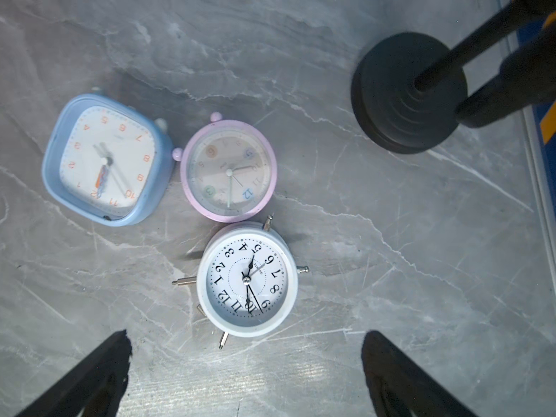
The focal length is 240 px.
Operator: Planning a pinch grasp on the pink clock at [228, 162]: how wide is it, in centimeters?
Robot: ~8.3 cm
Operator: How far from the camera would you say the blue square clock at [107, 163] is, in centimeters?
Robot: ~19.9 cm
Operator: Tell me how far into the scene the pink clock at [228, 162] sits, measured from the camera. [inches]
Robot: ~8.6 in
